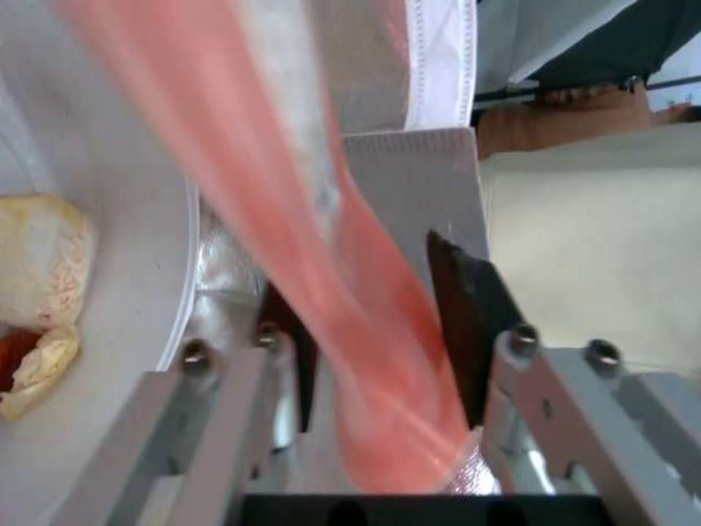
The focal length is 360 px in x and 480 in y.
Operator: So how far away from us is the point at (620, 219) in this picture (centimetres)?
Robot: 56.2 centimetres
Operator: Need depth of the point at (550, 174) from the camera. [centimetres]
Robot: 64.0 centimetres
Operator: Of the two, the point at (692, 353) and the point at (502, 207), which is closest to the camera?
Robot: the point at (692, 353)
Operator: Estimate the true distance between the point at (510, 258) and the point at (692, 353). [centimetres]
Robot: 25.8 centimetres
